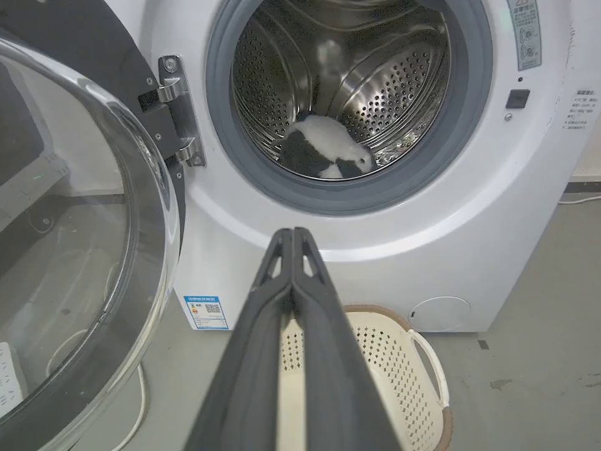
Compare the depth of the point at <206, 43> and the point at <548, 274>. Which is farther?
point at <548, 274>

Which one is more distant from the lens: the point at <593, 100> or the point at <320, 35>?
point at <320, 35>

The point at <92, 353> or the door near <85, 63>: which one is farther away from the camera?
point at <92, 353>

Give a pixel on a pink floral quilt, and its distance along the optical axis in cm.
No pink floral quilt visible

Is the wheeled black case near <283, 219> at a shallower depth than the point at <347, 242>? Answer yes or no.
Not found

